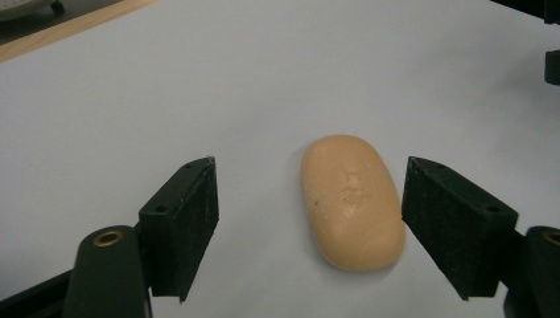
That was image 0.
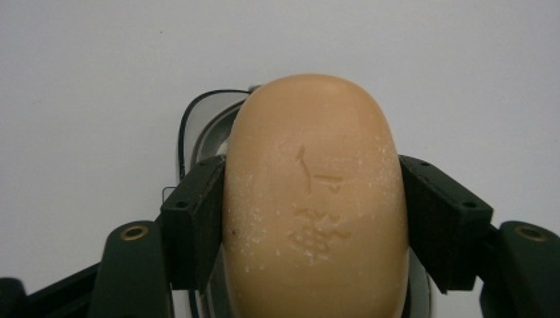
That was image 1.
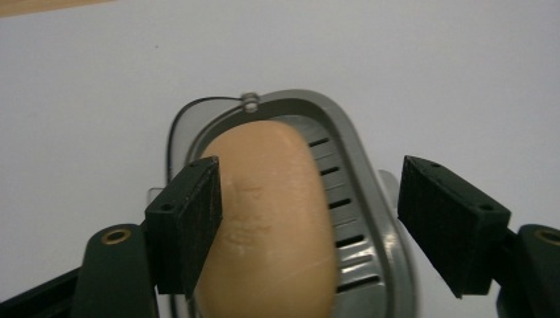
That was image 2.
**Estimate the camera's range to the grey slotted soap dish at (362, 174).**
Approximately 12.1 centimetres

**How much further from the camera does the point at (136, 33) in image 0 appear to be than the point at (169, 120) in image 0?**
Approximately 7.0 centimetres

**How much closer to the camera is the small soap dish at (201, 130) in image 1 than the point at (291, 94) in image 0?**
11.4 centimetres

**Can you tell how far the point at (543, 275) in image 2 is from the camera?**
Approximately 5.2 centimetres

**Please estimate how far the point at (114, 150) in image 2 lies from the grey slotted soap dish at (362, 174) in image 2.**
Approximately 15.8 centimetres

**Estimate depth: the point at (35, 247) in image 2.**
Approximately 15.5 centimetres

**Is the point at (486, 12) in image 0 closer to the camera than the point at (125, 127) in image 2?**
Nope

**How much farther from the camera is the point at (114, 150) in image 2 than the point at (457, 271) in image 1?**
11.8 centimetres

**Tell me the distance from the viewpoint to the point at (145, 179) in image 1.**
Approximately 17.2 centimetres

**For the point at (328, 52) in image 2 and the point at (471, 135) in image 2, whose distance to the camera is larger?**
The point at (328, 52) in image 2

